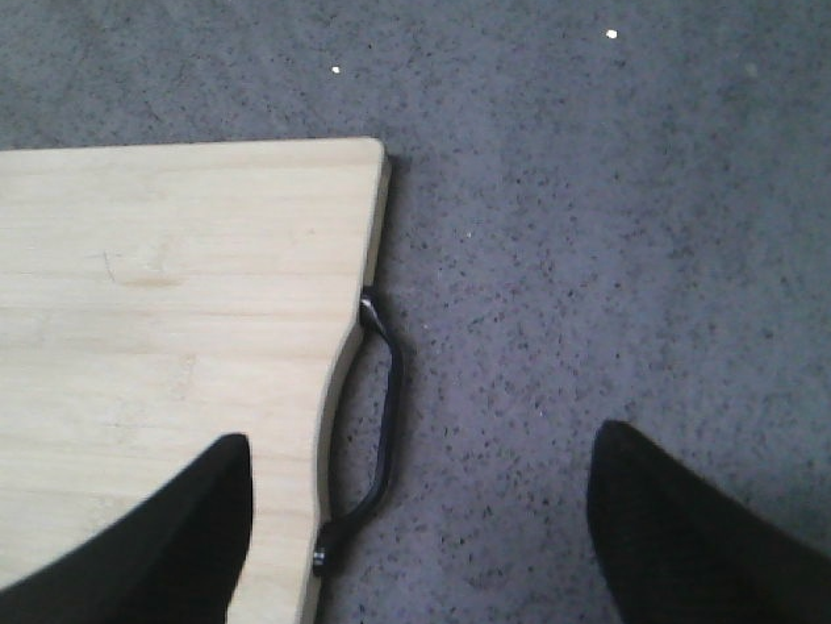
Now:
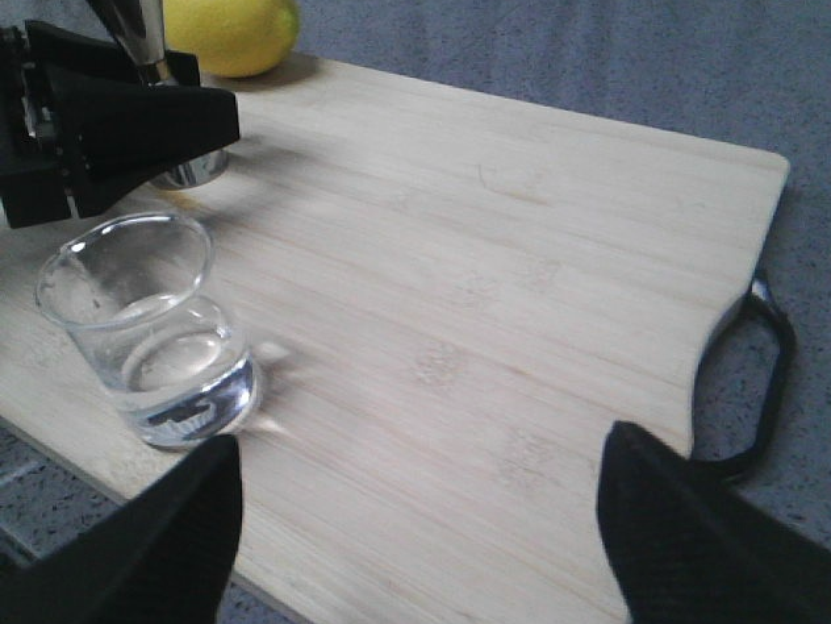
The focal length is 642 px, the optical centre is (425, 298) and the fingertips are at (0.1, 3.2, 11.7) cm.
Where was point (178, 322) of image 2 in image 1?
out of view
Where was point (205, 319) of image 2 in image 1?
out of view
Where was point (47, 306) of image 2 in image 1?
out of view
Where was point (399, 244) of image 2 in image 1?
[41, 391]
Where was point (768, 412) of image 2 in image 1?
[390, 437]
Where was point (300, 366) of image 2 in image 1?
out of view
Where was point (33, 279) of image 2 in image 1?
out of view
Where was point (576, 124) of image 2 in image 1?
[189, 161]
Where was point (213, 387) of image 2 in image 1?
out of view
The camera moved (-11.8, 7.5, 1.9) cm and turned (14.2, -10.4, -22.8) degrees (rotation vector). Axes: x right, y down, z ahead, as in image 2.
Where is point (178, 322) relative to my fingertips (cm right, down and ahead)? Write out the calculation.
Same point in image 1: out of view, so can't triangulate
Estimated depth ≈ 19.0 cm
Right of the camera = (x - centre x) × depth / focal length = (178 - 425) × 19.0 / 642 = -7.3 cm
Down from the camera = (y - centre y) × depth / focal length = (322 - 298) × 19.0 / 642 = 0.7 cm
Offset = (right, down, depth) - fingertips = (-7.3, 0.7, 19.0) - (0.1, 3.2, 11.7) = (-7.4, -2.5, 7.3) cm
Between the fingers? no
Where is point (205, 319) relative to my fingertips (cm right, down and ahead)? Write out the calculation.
Same point in image 1: out of view, so can't triangulate
Estimated depth ≈ 20.2 cm
Right of the camera = (x - centre x) × depth / focal length = (205 - 425) × 20.2 / 642 = -6.9 cm
Down from the camera = (y - centre y) × depth / focal length = (319 - 298) × 20.2 / 642 = 0.7 cm
Offset = (right, down, depth) - fingertips = (-6.9, 0.7, 20.2) - (0.1, 3.2, 11.7) = (-7.0, -2.5, 8.5) cm
Between the fingers? no
